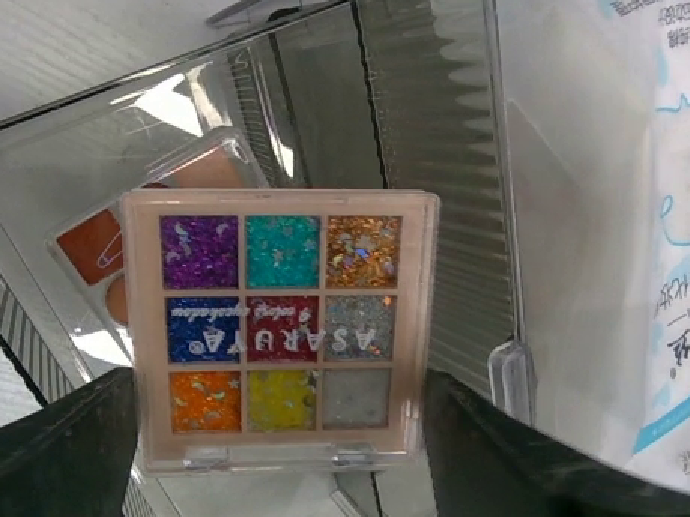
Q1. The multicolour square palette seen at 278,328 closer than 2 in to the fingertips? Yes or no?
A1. yes

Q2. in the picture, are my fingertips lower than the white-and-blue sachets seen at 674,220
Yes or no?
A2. yes

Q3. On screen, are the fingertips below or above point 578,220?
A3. below

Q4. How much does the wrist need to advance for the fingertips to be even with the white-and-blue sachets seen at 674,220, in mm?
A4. 30 mm

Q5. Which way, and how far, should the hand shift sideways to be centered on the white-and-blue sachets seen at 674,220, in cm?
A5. right 9.8 cm

